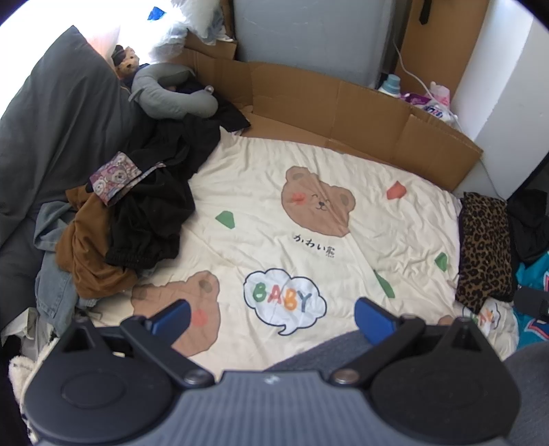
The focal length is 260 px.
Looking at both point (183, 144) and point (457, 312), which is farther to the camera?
point (183, 144)

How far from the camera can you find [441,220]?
23.31 inches

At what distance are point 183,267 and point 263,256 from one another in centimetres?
18.2

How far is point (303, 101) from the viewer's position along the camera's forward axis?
69.1cm

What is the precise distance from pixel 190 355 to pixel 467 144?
82.1cm

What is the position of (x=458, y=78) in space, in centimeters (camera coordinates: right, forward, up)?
(65.2, 57.8, 57.1)

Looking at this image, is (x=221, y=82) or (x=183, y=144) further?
(x=221, y=82)

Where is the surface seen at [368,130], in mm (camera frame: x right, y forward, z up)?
(275, 656, 322)

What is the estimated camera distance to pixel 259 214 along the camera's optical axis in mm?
606

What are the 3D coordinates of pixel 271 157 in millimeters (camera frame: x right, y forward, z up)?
(-5, 689, 232)

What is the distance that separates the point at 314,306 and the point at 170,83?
796 millimetres

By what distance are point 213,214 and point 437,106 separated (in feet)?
2.239

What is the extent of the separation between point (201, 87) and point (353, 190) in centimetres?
60.0

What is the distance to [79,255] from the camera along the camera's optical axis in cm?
42.1

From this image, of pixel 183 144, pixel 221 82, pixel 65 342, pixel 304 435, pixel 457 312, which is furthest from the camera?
pixel 221 82

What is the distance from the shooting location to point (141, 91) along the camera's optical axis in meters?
0.547

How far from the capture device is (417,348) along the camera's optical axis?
3.25 inches

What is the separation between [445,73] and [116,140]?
1.088m

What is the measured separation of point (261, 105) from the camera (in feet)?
2.547

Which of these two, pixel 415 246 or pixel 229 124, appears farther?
pixel 229 124

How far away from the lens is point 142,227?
484 mm

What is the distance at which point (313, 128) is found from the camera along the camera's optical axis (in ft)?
2.489

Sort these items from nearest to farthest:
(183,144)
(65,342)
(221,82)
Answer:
1. (65,342)
2. (183,144)
3. (221,82)
